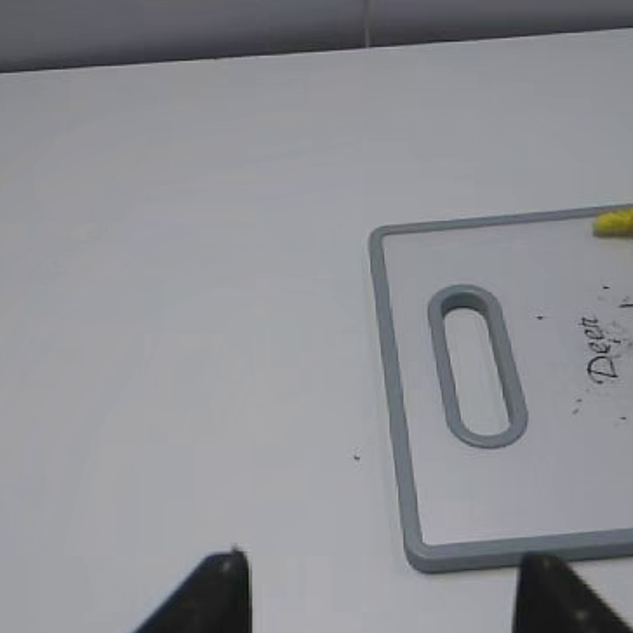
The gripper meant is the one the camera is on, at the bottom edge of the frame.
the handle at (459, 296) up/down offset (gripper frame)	4.4 centimeters down
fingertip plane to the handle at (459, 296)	36.1 centimeters
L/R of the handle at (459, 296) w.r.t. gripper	right
